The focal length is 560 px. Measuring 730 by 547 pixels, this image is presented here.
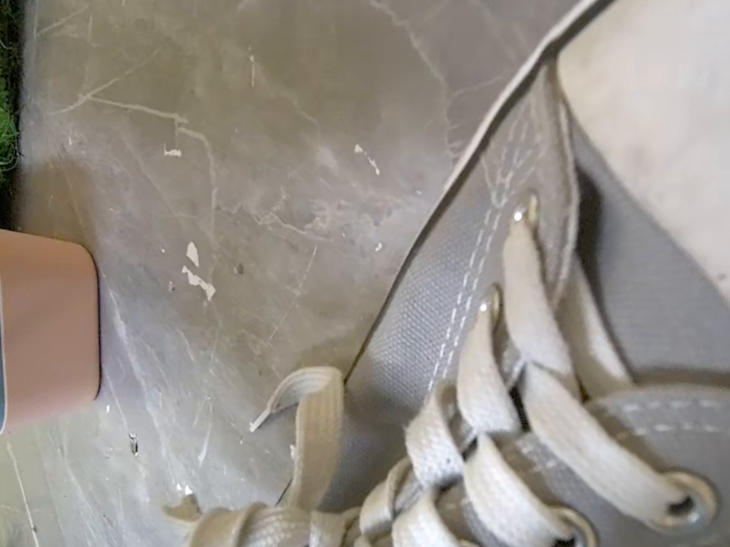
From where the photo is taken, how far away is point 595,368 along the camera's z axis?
0.079 metres

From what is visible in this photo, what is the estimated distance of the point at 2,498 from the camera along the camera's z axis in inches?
16.33

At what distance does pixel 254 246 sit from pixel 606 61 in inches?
5.52

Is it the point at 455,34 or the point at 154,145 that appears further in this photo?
the point at 154,145

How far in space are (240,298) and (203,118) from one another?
0.213ft

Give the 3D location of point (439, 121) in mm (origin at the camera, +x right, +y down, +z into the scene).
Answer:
(20, -35, 149)

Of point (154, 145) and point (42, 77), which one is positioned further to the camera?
point (42, 77)

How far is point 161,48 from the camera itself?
240 millimetres

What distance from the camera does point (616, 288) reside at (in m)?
0.079

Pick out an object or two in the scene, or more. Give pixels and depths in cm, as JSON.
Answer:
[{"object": "sneaker", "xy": [698, 335], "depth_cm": 7.0}]

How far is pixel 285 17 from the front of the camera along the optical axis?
18.9cm

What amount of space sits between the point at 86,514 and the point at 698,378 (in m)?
0.333

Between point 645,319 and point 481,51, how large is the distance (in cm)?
8.6

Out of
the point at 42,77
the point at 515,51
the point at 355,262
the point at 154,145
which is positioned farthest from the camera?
the point at 42,77

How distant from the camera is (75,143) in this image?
0.297 meters

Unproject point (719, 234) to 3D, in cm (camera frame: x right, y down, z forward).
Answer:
(4.3, -0.4, 6.8)

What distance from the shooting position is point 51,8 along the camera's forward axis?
30.9 cm

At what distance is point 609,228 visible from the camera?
79mm
